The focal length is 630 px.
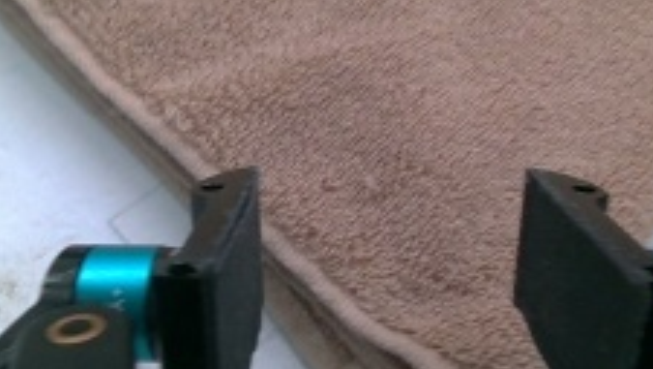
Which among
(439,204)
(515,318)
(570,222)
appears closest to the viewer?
(570,222)

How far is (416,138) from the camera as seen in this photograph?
158 mm

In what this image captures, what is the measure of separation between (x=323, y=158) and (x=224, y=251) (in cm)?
7.7

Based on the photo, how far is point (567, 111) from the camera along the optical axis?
0.558 ft

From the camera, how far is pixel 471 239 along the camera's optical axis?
5.45 inches

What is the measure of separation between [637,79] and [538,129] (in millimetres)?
39

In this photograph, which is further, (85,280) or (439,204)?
(439,204)

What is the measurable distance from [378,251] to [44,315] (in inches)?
3.21

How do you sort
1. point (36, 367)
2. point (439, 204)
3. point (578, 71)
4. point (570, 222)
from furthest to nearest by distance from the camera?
point (578, 71)
point (439, 204)
point (570, 222)
point (36, 367)

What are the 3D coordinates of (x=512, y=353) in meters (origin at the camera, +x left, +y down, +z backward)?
(-0.033, 0.030, -0.112)

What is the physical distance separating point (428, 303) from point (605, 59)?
0.338ft

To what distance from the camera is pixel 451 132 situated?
16.0 centimetres

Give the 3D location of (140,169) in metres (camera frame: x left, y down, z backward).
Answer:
(0.047, -0.004, -0.160)

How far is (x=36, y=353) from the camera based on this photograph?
6.4cm

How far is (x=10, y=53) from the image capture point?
0.581 ft

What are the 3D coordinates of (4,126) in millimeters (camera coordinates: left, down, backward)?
(84, -15, -163)

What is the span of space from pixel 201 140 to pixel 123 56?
0.03 metres

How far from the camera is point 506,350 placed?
11.2 cm

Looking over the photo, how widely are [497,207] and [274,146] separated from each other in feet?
0.18

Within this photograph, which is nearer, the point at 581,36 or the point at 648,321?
the point at 648,321

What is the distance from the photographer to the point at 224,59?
162 mm

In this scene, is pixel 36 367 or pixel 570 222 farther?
pixel 570 222

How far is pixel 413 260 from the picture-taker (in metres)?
0.14
